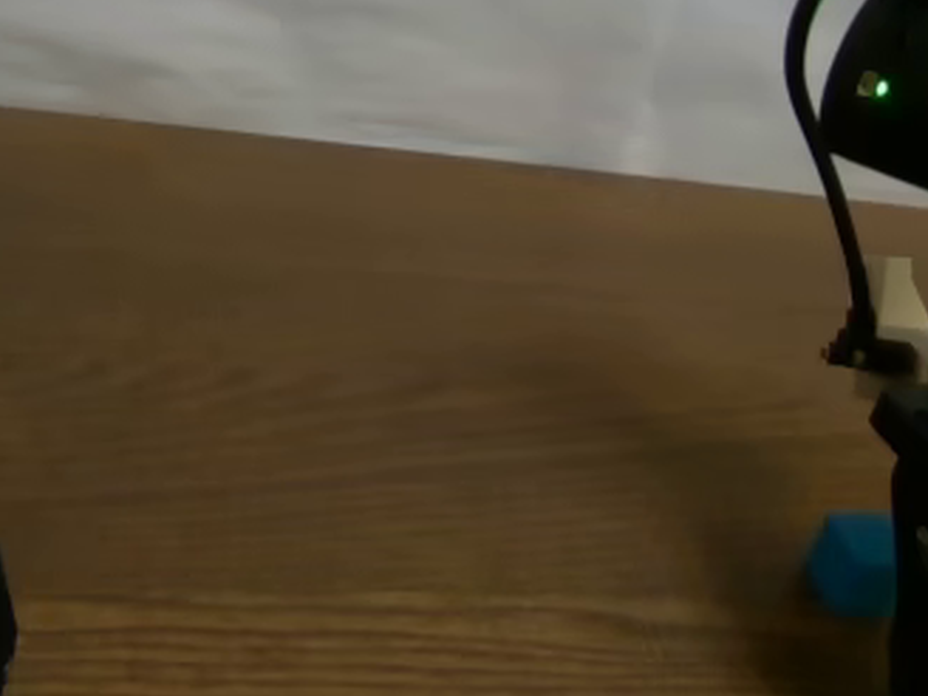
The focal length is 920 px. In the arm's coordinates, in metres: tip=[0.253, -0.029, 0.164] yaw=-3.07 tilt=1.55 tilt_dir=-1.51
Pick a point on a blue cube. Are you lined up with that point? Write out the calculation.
Blue cube: pixel (855, 564)
Where the gripper would land if lowered vertically: below the image
Offset right in the image ~ 0.167 m
Offset up in the image ~ 0.182 m
Image right, in the arm's axes = (cos(yaw), sin(yaw)) = (cos(-3.07), sin(-3.07)) = (-0.997, -0.072)
Image up, in the arm's axes = (-sin(yaw), cos(yaw)) = (0.072, -0.997)
Move = offset right * image right + offset up * image up = 0.167 * (-0.997, -0.072) + 0.182 * (0.072, -0.997) = (-0.153, -0.193) m
Goal = tip + move = (0.253, -0.029) + (-0.153, -0.193) = (0.100, -0.222) m
Length of the move = sqrt((-0.153)**2 + (-0.193)**2) = 0.246 m
Lined up (within 0.02 m)? 0.246 >= 0.02, so no
